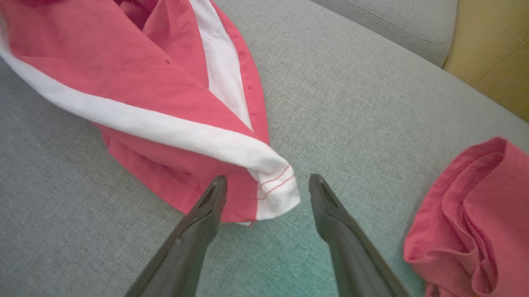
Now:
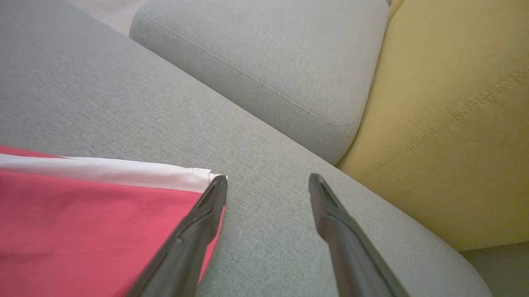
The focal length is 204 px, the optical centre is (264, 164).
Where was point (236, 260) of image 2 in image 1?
[385, 102]
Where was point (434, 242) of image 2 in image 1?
out of view
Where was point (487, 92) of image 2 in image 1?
out of view
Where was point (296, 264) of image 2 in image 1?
[437, 115]
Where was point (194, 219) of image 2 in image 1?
on the gripper
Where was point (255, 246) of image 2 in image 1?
[398, 96]
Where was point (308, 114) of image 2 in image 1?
[402, 30]
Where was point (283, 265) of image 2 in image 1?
[426, 113]
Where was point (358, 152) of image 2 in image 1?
[455, 70]
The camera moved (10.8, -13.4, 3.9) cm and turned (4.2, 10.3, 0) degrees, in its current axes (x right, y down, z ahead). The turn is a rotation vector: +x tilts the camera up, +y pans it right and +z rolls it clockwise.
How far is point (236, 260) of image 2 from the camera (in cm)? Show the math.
In image 1: (385, 102)
Lens distortion: small
With the camera's turn undone = (385, 102) rotated by (-4.2, -10.3, 0) degrees = (338, 122)
Shift in y = 122 - 260 = -138 px
Pixels from centre = 122 - 164 = -42 px
Depth = (focal length · move down - pixels from centre · move ahead) / shift = (204 · (-13.4) - (-42) · 3.9) / (-138) = (-2733.6 - (-163.8)) / (-138) = -2569.8 / (-138) = 18.6 cm
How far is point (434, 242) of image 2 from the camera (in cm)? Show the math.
In image 1: out of view, so can't triangulate
Depth by eye ≈ 30.4 cm
